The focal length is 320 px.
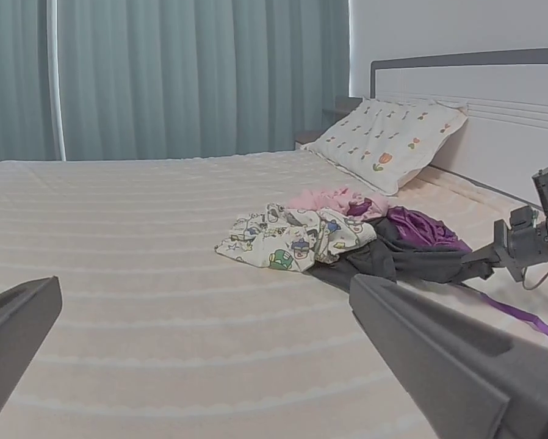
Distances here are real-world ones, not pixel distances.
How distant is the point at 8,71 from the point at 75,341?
1847 mm

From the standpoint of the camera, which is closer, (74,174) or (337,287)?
(337,287)

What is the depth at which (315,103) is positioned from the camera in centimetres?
190.0

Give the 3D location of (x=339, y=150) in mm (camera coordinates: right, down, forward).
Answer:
(286, -284, 1354)

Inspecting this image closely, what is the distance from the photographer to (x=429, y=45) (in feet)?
3.69

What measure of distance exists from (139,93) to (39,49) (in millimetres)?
674

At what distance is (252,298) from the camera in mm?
568

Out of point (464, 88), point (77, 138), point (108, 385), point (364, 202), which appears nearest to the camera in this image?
point (108, 385)

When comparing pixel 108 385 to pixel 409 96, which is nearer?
pixel 108 385

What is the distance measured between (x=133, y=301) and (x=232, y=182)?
2.264 ft

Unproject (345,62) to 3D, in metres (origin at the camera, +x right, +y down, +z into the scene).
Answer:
(0.469, -0.923, 1.788)

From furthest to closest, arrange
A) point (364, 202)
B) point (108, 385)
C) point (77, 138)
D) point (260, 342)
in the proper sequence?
point (77, 138)
point (364, 202)
point (260, 342)
point (108, 385)

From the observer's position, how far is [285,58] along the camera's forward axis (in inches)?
67.42

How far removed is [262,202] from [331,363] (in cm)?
59.3

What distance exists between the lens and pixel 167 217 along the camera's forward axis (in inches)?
33.24

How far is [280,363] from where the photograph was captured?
1.454 feet

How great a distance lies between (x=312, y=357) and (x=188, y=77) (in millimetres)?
1597

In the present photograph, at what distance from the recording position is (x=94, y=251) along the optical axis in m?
0.65

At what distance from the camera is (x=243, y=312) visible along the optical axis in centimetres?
53.1

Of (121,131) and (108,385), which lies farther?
(121,131)

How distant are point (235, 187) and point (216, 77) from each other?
35.31 inches

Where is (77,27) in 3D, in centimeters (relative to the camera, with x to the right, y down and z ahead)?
(-108.4, -103.4, 131.5)

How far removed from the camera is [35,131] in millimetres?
1485
